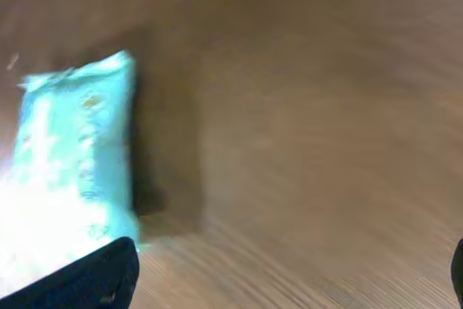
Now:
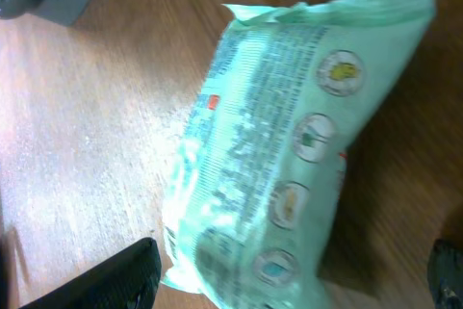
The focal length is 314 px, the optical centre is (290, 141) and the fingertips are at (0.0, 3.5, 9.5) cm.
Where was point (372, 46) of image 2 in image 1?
[106, 83]
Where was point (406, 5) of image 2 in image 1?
[116, 64]
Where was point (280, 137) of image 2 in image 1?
[70, 140]
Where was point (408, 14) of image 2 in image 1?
[118, 68]
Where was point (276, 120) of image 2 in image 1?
[66, 133]
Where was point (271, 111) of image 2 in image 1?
[62, 129]
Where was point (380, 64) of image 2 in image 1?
[112, 92]
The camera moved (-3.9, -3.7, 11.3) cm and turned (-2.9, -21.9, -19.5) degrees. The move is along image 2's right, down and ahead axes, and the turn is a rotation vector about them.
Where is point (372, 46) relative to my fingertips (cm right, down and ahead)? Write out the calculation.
Same point in image 1: (106, 83)
Lens distortion: small
Without the rotation = (106, 83) rotated by (2.9, 21.9, 19.5) degrees = (268, 41)
Parallax in x = 268 - 372 = -104 px
Pixels from centre = 268 - 290 = -22 px
Depth = (focal length × move right - pixels from centre × move ahead) / parallax = (314 × (-3.9) - (-22) × 11.3) / (-104) = (-1224.6 - (-248.6)) / (-104) = -976 / (-104) = 9.4 cm
Right of the camera = (x - centre x) × depth / focal length = (372 - 290) × 9.4 / 314 = 2.5 cm
Down from the camera = (y - centre y) × depth / focal length = (46 - 141) × 9.4 / 314 = -2.8 cm
Offset = (right, down, depth) - fingertips = (2.5, -2.8, 9.4) - (0.0, 3.5, 9.5) = (2.5, -6.3, -0.1) cm
Would closing now pinch that exact spot? no
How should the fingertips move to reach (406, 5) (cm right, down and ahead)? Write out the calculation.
Same point in image 1: (116, 64)
Lens distortion: small
Without the rotation = (116, 64) rotated by (2.9, 21.9, 19.5) degrees = (281, 26)
Parallax in x = 281 - 406 = -125 px
Pixels from centre = 281 - 290 = -9 px
Depth = (focal length × move right - pixels from centre × move ahead) / parallax = (314 × (-3.9) - (-9) × 11.3) / (-125) = (-1224.6 - (-101.7)) / (-125) = -1122.9 / (-125) = 9.0 cm
Right of the camera = (x - centre x) × depth / focal length = (406 - 290) × 9.0 / 314 = 3.3 cm
Down from the camera = (y - centre y) × depth / focal length = (5 - 141) × 9.0 / 314 = -3.9 cm
Offset = (right, down, depth) - fingertips = (3.3, -3.9, 9.0) - (0.0, 3.5, 9.5) = (3.3, -7.4, -0.5) cm
Would closing now pinch that exact spot? no
